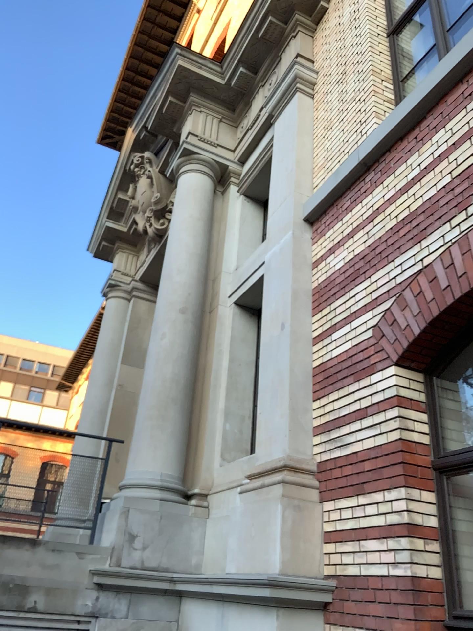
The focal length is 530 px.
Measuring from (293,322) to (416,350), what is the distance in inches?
58.3

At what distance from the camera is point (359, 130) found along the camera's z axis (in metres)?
4.89

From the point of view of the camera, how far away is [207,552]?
4.39m

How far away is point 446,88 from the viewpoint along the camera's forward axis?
3826 millimetres

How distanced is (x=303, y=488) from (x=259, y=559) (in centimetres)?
59

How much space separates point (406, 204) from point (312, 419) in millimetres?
1821

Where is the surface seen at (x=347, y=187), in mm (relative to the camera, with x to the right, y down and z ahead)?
(1022, -1112, 4809)

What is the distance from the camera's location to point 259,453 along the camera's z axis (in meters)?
4.51

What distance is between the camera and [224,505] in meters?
4.72

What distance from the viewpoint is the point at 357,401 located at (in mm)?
3828

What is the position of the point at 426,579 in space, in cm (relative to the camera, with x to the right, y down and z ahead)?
(107, 152, 296)

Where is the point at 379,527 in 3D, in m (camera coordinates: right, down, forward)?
(0.90, 1.37, 3.30)

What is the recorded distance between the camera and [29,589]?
4312mm

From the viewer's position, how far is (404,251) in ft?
12.3

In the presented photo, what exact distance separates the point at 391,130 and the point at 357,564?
10.5ft

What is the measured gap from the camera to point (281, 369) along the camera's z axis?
4633 millimetres

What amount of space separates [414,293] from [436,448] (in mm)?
1015

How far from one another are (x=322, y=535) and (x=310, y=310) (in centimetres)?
192
